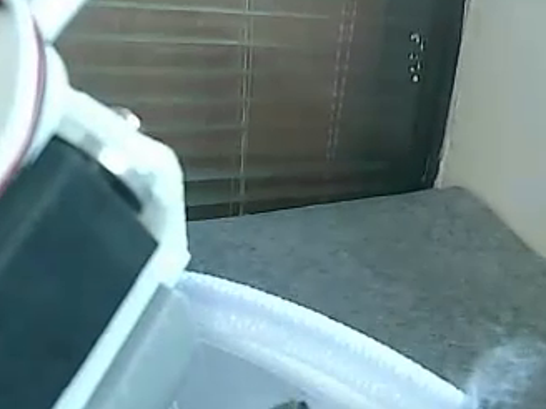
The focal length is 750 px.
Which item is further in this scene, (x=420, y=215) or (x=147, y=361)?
(x=420, y=215)

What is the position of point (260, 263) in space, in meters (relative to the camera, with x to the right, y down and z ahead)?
(-0.009, 0.040, 0.513)

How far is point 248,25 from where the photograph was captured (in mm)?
578

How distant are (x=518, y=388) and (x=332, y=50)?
1.055ft

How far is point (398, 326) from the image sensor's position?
450 mm

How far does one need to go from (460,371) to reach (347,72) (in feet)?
0.974

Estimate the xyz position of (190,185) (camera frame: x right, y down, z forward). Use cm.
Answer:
(-6.5, -1.5, 61.5)

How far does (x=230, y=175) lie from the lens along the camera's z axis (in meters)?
0.624

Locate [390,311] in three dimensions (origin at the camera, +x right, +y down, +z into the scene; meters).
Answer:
(0.073, 0.067, 0.465)

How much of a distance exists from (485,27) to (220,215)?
0.264m

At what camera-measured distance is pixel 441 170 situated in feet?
2.259

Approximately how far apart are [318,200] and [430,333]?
0.237 m

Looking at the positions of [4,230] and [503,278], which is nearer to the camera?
[4,230]

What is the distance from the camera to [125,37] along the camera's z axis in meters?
0.555

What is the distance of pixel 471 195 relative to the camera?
25.68 inches

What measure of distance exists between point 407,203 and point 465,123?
0.090m

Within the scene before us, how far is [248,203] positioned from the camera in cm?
63.6

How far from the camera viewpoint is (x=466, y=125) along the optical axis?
64.8 cm

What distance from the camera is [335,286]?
1.608ft

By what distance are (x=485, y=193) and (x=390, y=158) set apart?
92 mm

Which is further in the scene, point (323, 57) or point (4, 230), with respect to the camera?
point (323, 57)
